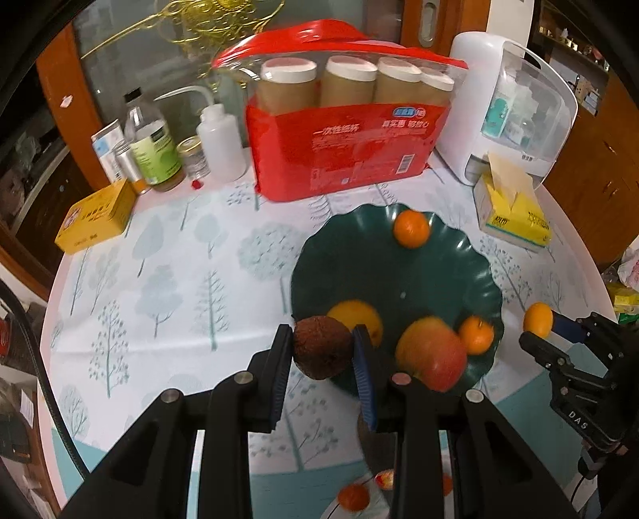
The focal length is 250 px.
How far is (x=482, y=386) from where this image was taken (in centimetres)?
20.1

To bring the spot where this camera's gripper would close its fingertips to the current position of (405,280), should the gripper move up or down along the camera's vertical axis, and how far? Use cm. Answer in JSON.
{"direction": "up", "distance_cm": 2.4}

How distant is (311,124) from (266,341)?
226 millimetres

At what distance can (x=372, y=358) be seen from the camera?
0.087 metres

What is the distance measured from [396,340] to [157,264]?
30.8 cm

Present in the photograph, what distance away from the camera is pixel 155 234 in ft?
1.011

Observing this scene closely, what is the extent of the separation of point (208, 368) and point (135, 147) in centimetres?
34.3

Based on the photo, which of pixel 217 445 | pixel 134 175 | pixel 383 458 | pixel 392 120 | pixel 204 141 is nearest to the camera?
pixel 217 445

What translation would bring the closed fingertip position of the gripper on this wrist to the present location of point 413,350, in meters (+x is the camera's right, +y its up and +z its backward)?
(0.074, -0.027, -0.043)

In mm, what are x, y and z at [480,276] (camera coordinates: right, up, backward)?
(197, -7, -253)

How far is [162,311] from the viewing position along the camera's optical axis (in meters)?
0.247

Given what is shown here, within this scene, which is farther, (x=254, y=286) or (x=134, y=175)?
(x=134, y=175)

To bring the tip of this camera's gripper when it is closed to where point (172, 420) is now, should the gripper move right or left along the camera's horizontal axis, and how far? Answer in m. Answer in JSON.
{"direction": "left", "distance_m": 0.041}

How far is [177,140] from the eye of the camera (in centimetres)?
32.9

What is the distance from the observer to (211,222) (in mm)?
317

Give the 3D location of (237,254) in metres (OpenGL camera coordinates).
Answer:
(-0.098, 0.020, -0.288)

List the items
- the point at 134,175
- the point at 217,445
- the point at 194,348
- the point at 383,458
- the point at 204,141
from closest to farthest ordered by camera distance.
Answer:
1. the point at 217,445
2. the point at 383,458
3. the point at 194,348
4. the point at 204,141
5. the point at 134,175

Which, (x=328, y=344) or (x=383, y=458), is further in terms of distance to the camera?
(x=383, y=458)

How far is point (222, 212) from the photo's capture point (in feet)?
1.069

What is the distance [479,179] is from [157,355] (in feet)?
1.733

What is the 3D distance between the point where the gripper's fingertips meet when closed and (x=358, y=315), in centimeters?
7.1

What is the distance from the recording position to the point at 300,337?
10.8 cm

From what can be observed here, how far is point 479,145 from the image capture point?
11.04 inches

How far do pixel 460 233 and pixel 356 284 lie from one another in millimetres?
155

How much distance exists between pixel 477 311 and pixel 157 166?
500mm

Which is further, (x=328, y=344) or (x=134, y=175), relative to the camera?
(x=134, y=175)

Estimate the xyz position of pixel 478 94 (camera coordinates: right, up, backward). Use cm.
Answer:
(23.3, 25.6, -22.8)
